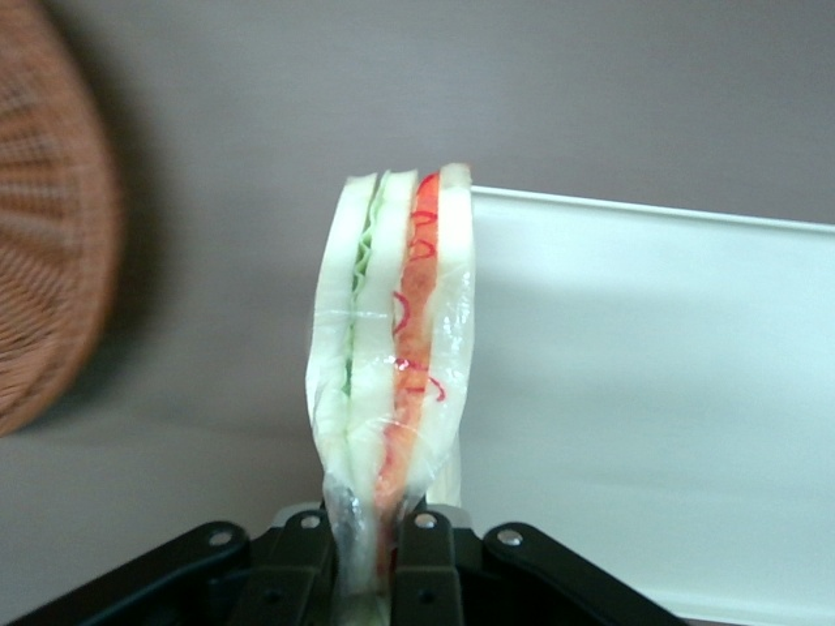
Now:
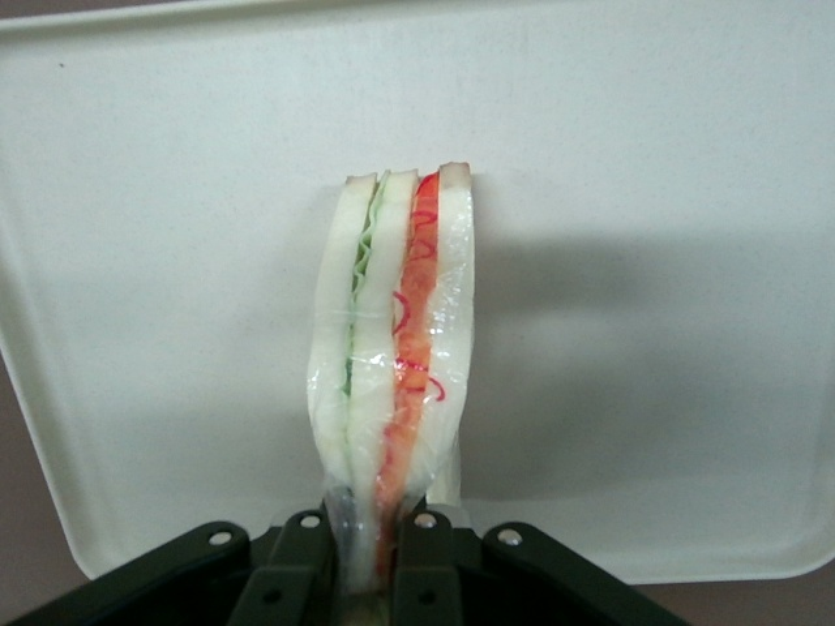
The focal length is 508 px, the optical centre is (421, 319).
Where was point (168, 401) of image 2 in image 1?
[480, 443]
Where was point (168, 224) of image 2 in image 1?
[529, 326]
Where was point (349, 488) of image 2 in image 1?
moved
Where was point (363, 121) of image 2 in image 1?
[685, 289]
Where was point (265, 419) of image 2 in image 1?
[545, 467]
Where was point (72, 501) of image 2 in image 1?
hidden
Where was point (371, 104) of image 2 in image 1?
[693, 280]
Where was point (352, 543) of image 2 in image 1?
moved
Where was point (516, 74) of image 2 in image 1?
[792, 281]
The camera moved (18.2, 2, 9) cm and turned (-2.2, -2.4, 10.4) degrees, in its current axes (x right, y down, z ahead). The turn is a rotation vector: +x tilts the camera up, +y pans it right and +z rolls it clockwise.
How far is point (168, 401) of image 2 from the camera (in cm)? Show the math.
Same point in image 1: (480, 443)
Lens distortion: small
Without the rotation = (480, 443) rotated by (2.2, 2.4, -10.4) degrees = (521, 409)
Disparity in x = 521 - 168 = 353 px
Pixels from centre = 521 - 421 = 100 px
Depth = (focal length · move right - pixels from centre · move ahead) / disparity = (508 · 18.2 - 100 · 9) / 353 = (9245.6 - 900) / 353 = 8345.6 / 353 = 23.6 cm
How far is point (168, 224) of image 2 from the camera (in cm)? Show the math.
Same point in image 1: (529, 326)
Lens distortion: small
Without the rotation = (529, 326) rotated by (2.2, 2.4, -10.4) degrees = (549, 285)
Disparity in x = 549 - 168 = 381 px
Pixels from centre = 549 - 421 = 128 px
Depth = (focal length · move right - pixels from centre · move ahead) / disparity = (508 · 18.2 - 128 · 9) / 381 = (9245.6 - 1152) / 381 = 8093.6 / 381 = 21.2 cm
